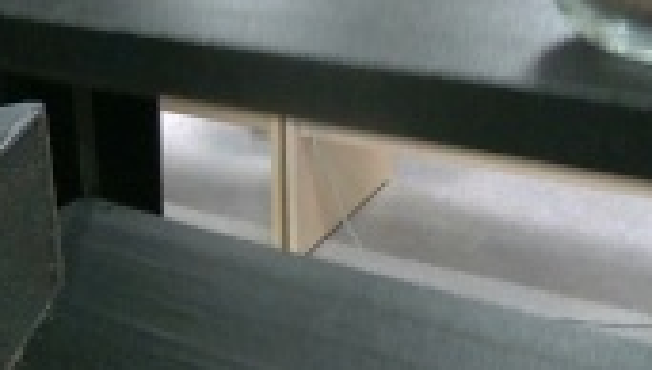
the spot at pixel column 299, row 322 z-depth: 0.34 m
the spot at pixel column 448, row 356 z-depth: 0.31 m
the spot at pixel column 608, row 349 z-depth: 0.32 m
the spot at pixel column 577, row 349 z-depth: 0.32 m
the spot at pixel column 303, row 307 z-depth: 0.35 m
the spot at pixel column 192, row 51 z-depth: 0.21 m
